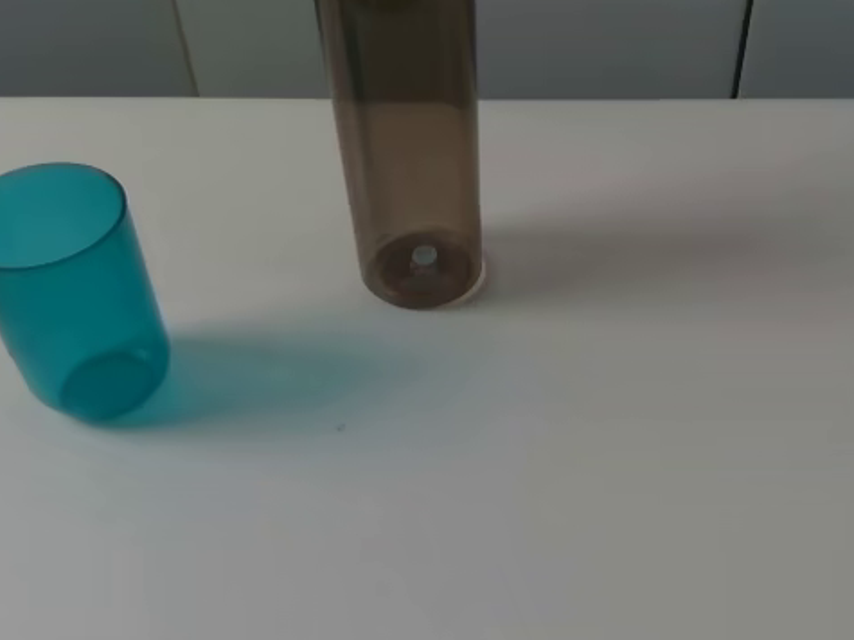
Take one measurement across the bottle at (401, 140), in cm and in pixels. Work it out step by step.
Real size ≈ 6.1 cm
Endpoints: (338, 143), (477, 138)
Size in pixels = √((477 - 338)² + (143 - 138)²) = 139 px
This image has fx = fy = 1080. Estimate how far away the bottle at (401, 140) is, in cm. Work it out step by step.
Distance = focal length · real size / size in pixels = 1080 · 6.1 / 139 = 47.4 cm
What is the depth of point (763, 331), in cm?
52.2
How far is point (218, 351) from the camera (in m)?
0.518
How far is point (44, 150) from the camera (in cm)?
62.7
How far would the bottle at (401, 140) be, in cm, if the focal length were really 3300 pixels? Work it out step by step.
Distance = focal length · real size / size in pixels = 3300 · 6.1 / 139 = 144.8 cm
